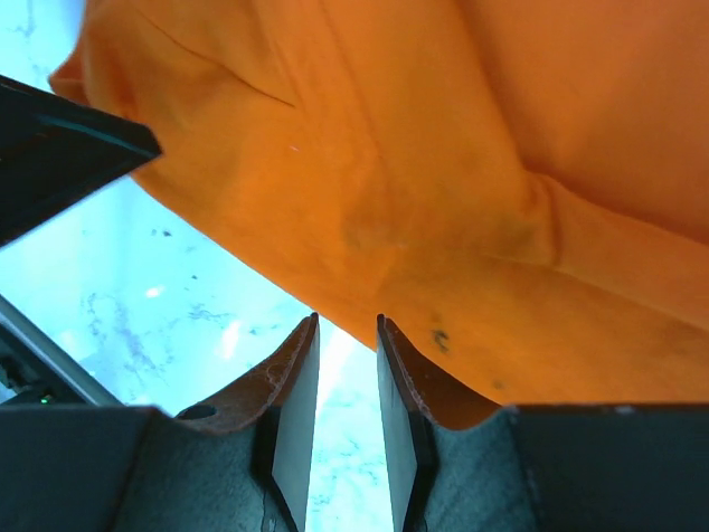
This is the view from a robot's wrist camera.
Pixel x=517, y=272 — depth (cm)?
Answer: about 14.1 cm
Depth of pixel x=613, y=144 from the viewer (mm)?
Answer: about 121 mm
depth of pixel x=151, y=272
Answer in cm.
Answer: about 25.6 cm
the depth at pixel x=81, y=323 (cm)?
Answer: about 32.8 cm
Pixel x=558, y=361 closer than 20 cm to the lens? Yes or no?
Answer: yes
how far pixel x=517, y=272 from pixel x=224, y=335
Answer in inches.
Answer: about 6.6 in
